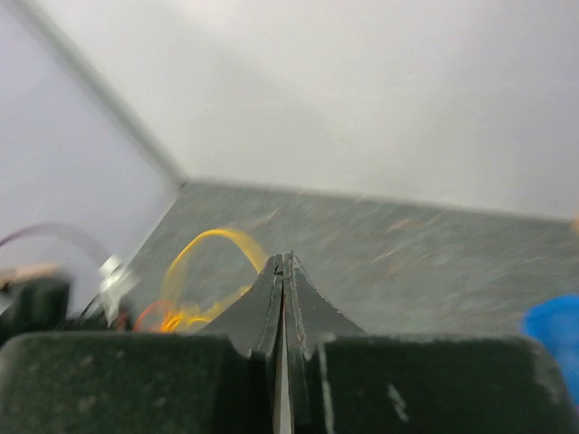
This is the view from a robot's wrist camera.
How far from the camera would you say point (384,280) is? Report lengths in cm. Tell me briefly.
Point (384,280) is at a depth of 63.5 centimeters.
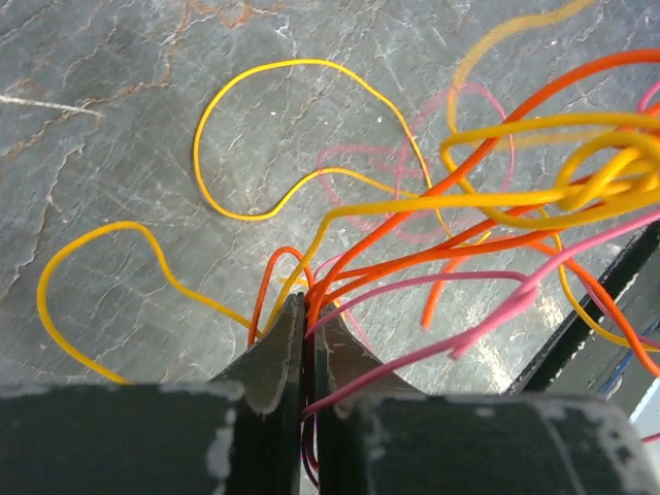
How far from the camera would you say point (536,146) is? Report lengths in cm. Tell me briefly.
Point (536,146) is at a depth of 31.5 centimeters.
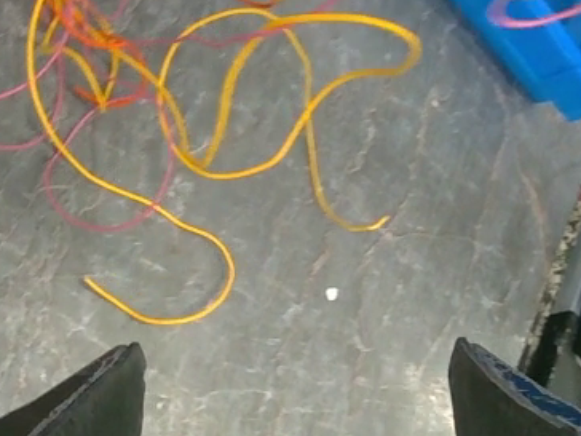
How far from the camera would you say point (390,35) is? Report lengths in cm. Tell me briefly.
Point (390,35) is at a depth of 43.7 centimeters.
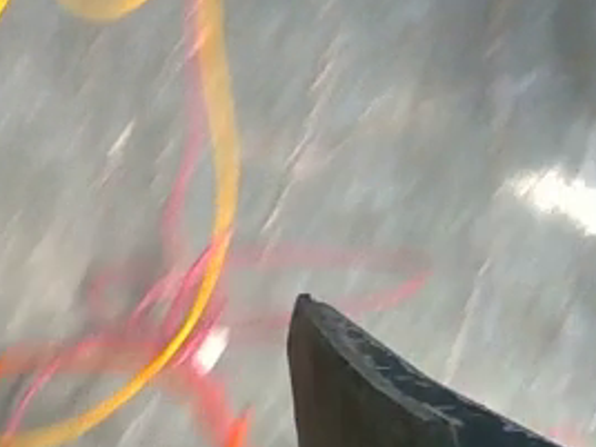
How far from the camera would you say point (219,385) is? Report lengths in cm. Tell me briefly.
Point (219,385) is at a depth of 23.4 centimeters.
